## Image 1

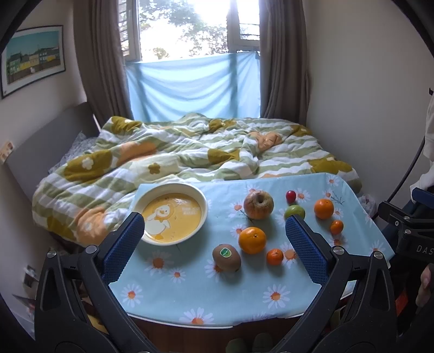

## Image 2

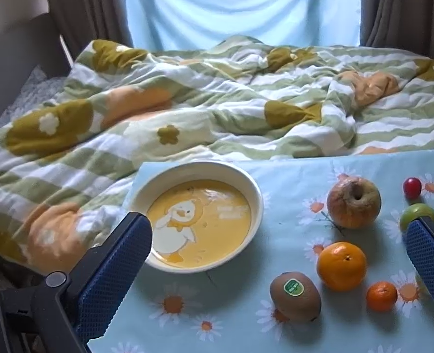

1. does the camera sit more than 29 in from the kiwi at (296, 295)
No
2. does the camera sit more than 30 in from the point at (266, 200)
No
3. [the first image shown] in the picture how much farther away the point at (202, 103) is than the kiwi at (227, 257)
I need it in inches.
Around 50.5 in
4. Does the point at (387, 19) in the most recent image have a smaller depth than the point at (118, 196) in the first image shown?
No
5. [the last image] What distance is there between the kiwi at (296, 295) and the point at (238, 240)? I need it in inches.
Around 4.8 in
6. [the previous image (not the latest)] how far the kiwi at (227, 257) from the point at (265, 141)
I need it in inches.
Around 33.7 in
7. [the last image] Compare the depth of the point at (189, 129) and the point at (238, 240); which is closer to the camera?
The point at (238, 240)
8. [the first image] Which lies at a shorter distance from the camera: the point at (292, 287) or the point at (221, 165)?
The point at (292, 287)
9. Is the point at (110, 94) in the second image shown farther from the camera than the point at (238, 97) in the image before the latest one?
No
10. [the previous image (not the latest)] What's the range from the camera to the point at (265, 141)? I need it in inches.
Around 40.1 in
